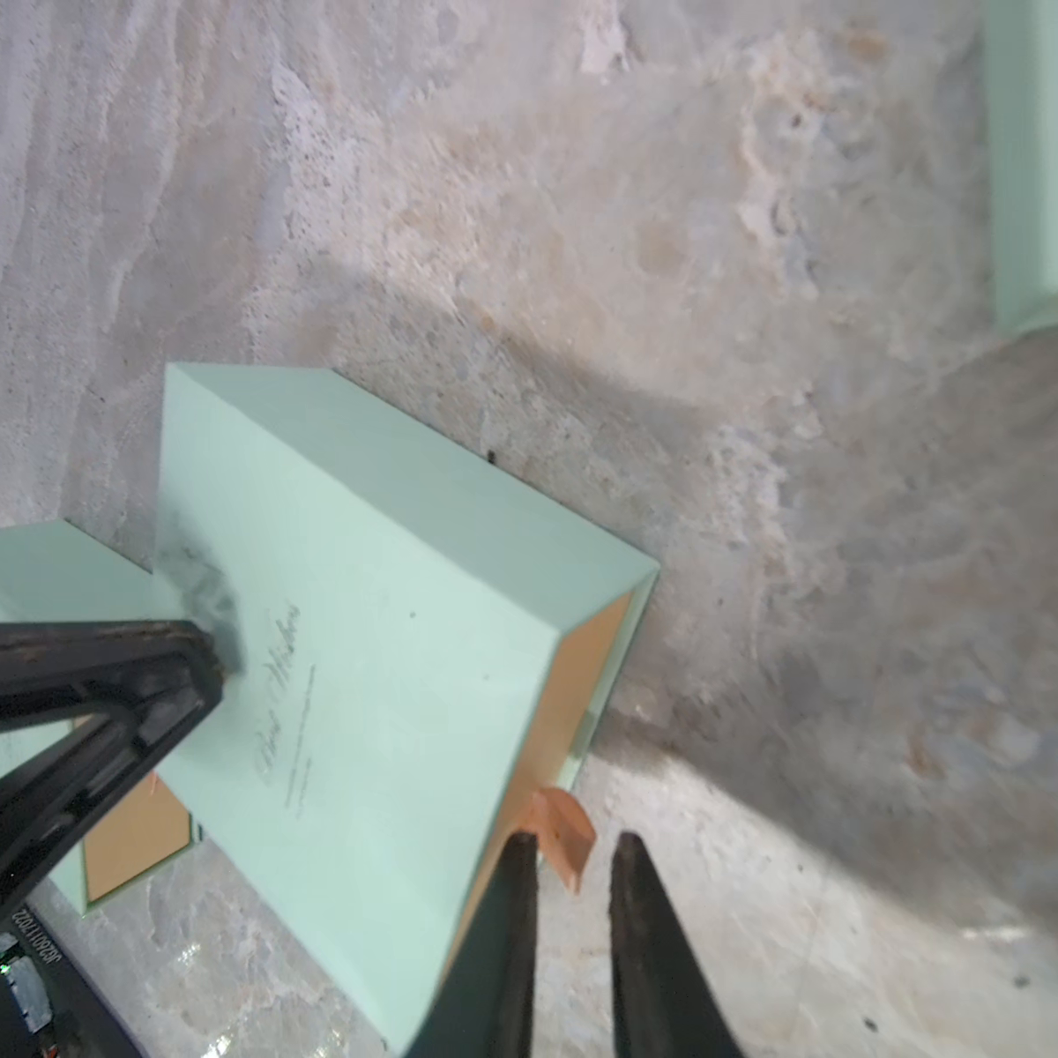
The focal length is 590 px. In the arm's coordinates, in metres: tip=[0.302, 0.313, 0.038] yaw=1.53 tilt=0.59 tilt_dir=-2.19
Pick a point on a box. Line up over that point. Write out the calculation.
Box: at (420, 611)
Going straight down, the gripper lands at: (600, 849)
Gap right in the image: about -0.023 m
Gap up in the image: about 0.039 m
Image right, in the arm's axes = (cos(yaw), sin(yaw)) = (cos(1.53), sin(1.53)) = (0.041, 0.999)
Image up, in the arm's axes = (-sin(yaw), cos(yaw)) = (-0.999, 0.041)
Move = gap right * image right + gap up * image up = -0.023 * (0.041, 0.999) + 0.039 * (-0.999, 0.041) = (-0.040, -0.021) m
Target = tip + move = (0.302, 0.313) + (-0.040, -0.021) = (0.262, 0.292) m
Length of the move = sqrt((-0.040)^2 + (-0.021)^2) = 0.045 m
Already lined up (within 0.02 m)? 0.045 >= 0.02, so no
